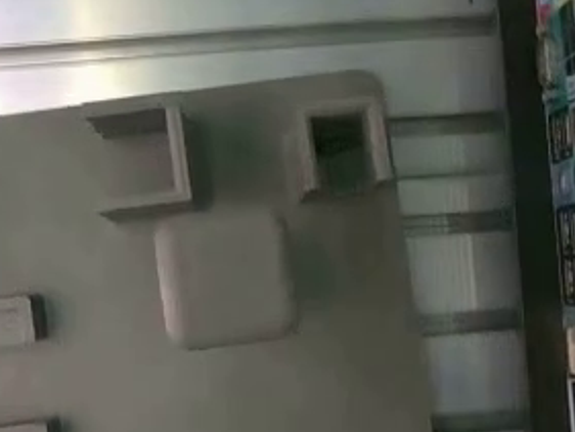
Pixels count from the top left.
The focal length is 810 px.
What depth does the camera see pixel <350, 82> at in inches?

12.6

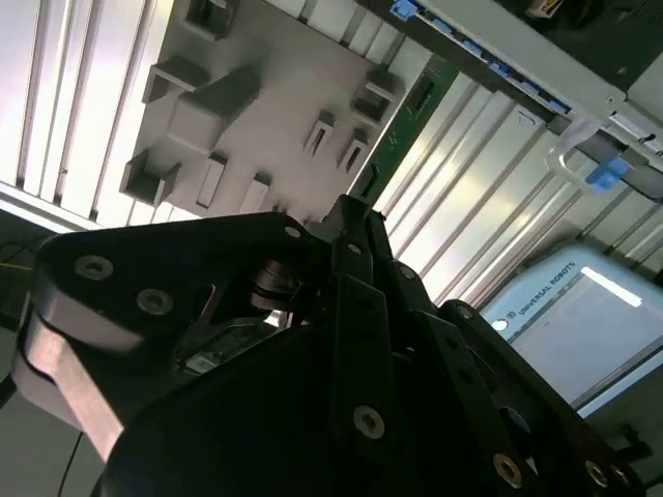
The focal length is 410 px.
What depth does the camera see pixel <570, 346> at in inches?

19.3

